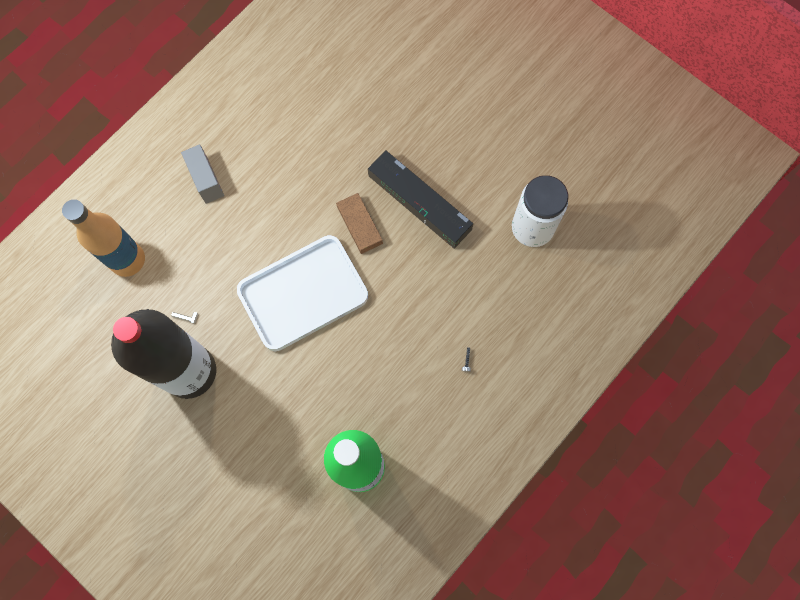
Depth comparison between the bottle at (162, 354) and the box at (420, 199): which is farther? the box
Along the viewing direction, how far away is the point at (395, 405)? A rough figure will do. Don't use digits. four feet
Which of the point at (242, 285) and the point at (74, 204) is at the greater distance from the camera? the point at (242, 285)
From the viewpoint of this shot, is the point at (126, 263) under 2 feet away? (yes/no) no
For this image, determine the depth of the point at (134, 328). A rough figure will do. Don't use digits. three feet
